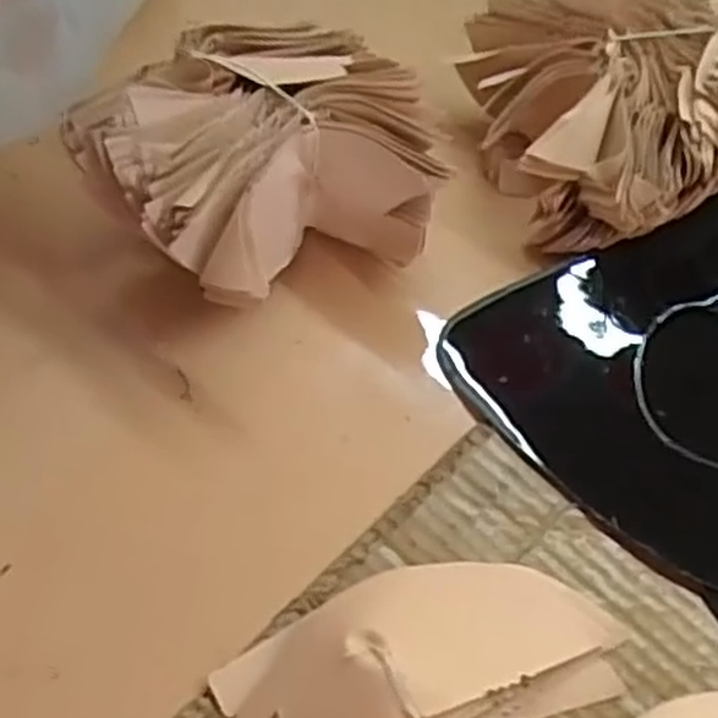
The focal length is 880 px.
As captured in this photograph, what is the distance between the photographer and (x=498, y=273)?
1.550ft

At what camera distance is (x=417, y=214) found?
0.440 metres

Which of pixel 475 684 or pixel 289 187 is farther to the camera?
pixel 289 187

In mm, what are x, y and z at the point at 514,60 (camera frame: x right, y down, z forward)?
(82, -158, 469)

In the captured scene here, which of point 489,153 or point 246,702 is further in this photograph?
point 489,153

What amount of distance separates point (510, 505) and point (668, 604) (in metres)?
0.078

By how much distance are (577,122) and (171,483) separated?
25.9 cm

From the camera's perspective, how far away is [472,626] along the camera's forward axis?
34.3 centimetres

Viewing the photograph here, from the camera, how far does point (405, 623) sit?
33.2 centimetres

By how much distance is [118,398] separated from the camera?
0.416m

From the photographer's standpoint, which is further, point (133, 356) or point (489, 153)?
point (489, 153)

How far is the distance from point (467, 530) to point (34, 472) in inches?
7.70

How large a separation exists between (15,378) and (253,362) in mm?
113

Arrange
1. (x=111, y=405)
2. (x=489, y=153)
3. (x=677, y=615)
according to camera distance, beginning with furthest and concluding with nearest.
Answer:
(x=489, y=153)
(x=111, y=405)
(x=677, y=615)

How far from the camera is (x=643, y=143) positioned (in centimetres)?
41.8

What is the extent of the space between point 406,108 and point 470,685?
0.846ft

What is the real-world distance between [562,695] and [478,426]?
0.125m

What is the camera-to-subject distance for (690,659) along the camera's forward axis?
361 millimetres

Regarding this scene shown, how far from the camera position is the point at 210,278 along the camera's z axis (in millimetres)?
395

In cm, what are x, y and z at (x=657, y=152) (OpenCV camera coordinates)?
(14.0, -9.7, 41.2)

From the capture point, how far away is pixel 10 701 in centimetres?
35.1

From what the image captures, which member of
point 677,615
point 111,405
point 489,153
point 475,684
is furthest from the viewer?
point 489,153

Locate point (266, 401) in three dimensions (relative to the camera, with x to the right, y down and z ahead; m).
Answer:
(-0.044, 0.020, 0.422)
